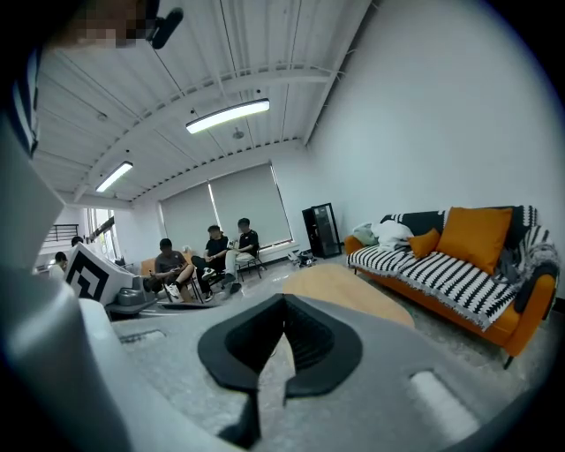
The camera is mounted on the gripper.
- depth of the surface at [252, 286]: 2156 millimeters
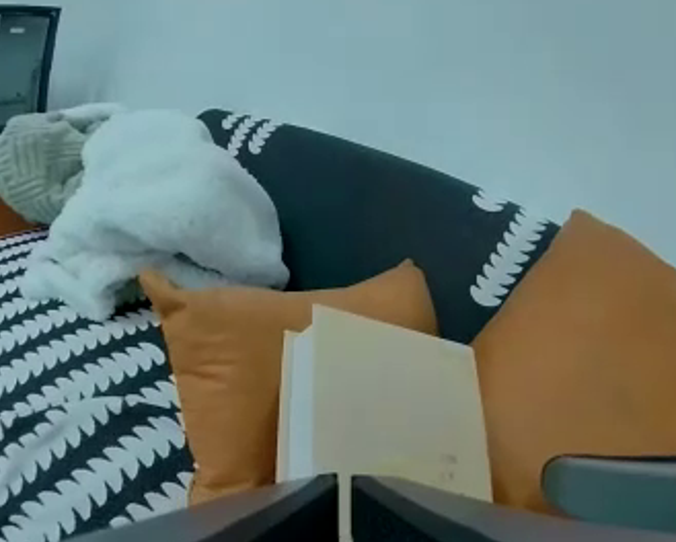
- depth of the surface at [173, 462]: 216 millimeters
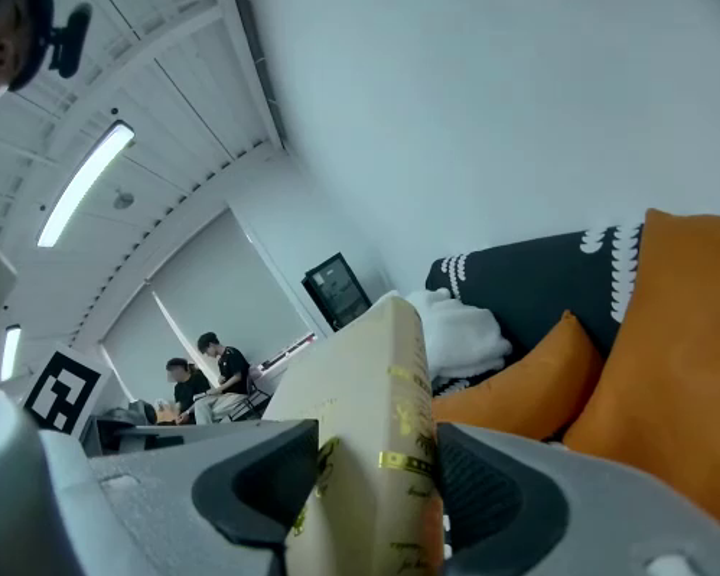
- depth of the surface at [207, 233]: 2648 millimeters
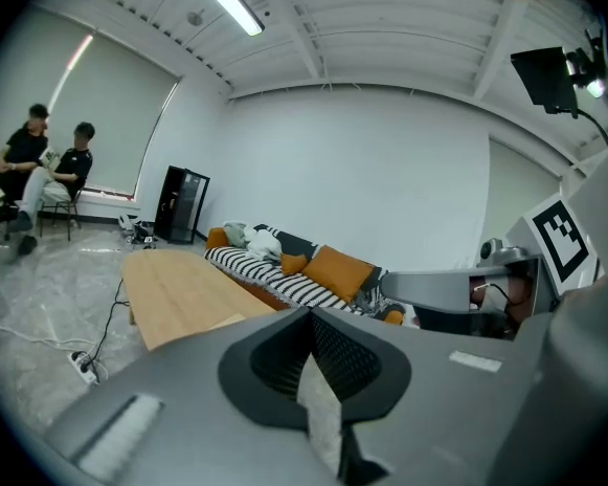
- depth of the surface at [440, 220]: 1176 millimeters
